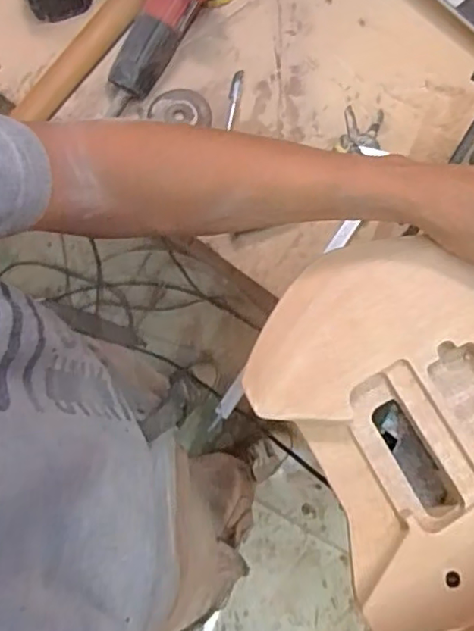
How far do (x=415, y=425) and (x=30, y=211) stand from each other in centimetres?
28.7

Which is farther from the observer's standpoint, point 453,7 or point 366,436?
point 453,7

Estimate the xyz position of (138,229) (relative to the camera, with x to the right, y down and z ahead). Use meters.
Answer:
(-0.067, -0.060, 0.390)

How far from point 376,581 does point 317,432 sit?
91 mm

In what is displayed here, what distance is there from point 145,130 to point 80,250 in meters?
1.146

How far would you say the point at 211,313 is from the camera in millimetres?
1418

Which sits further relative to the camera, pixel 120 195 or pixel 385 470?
pixel 385 470

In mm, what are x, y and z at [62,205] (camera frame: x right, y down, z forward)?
(-108, -70, 357)

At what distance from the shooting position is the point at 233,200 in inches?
14.76

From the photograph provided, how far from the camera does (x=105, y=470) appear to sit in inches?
16.99

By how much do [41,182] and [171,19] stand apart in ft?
1.643

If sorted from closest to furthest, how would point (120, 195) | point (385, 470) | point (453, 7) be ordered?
point (120, 195), point (385, 470), point (453, 7)

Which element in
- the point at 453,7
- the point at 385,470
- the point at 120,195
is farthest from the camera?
the point at 453,7

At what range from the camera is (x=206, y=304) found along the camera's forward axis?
1426 mm

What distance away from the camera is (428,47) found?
74.1cm

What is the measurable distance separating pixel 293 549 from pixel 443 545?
1.022 m

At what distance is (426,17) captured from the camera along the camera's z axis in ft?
2.433

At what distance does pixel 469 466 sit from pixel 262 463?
94.9cm

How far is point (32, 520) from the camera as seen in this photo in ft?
1.148

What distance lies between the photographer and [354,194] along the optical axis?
1.256ft

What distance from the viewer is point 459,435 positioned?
412 millimetres

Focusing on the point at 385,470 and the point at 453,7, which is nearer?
the point at 385,470

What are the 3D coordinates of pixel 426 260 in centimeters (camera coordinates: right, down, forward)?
(13.8, -4.3, 42.0)
